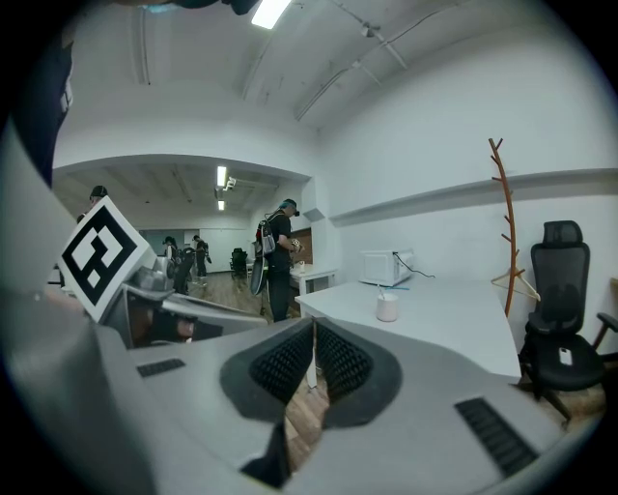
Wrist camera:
[request] Determine whether the spot at 327,277 or the spot at 230,225 is closer to the camera.
[reply] spot at 327,277
[request] Order the spot at 314,374 and the spot at 265,112 by distance to the camera: which is closest?
[reply] spot at 314,374
[request] is the spot at 294,230 behind the spot at 313,184 depth-wise
[reply] yes
[request] Camera-to-spot at 365,235 range (metres)? Just the number.
[reply] 1.75
[request] how far away is the spot at 327,277 from the spot at 230,225
In metres, please. Just the number.
[reply] 5.64
